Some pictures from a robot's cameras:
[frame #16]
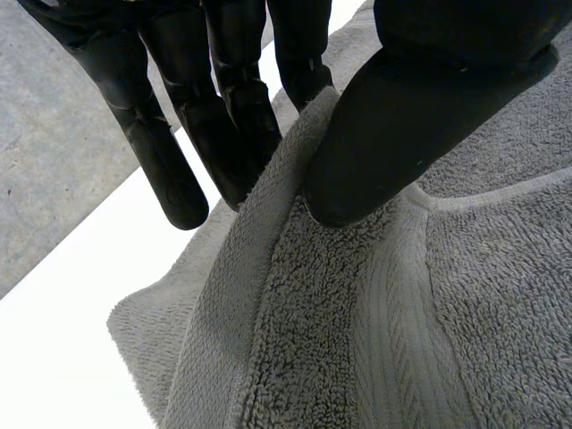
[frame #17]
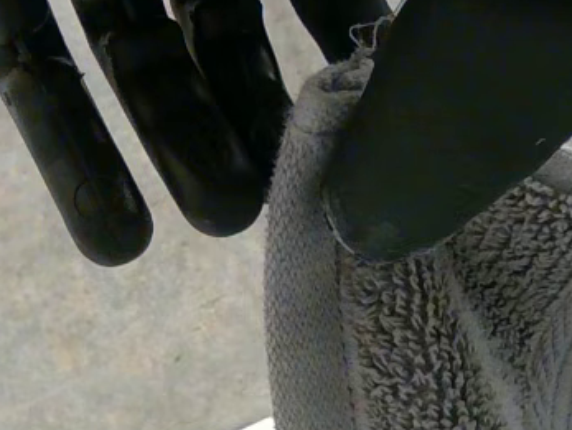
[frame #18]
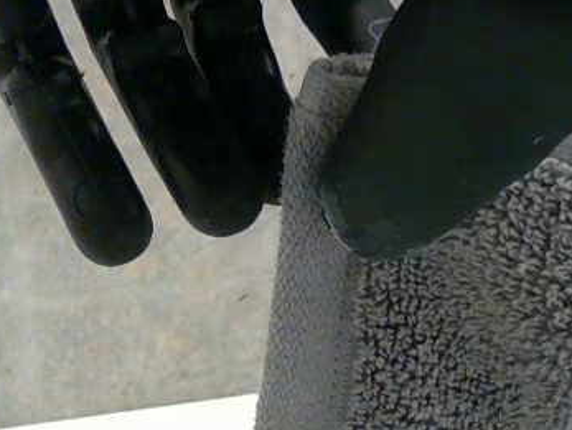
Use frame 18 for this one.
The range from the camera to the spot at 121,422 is 62.2 cm.
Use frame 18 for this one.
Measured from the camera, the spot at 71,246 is 64.0 cm away.
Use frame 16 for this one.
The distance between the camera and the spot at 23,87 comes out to 49.2 cm.
